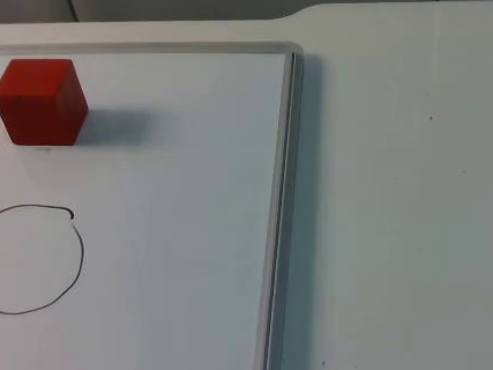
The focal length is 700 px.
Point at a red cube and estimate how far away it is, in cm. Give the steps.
Pixel: (42, 101)
Endpoints: (39, 59), (39, 145)
Apparent size = 145 - 59 = 86 px
Actual size ~ 6.7 cm
Distance = focal length * actual size / apparent size = 700 * 6.7 / 86 = 54.5 cm
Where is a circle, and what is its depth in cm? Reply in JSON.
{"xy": [27, 260], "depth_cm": 49.8}
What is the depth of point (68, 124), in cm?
56.6
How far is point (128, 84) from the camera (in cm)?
63.0
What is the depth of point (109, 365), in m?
0.44
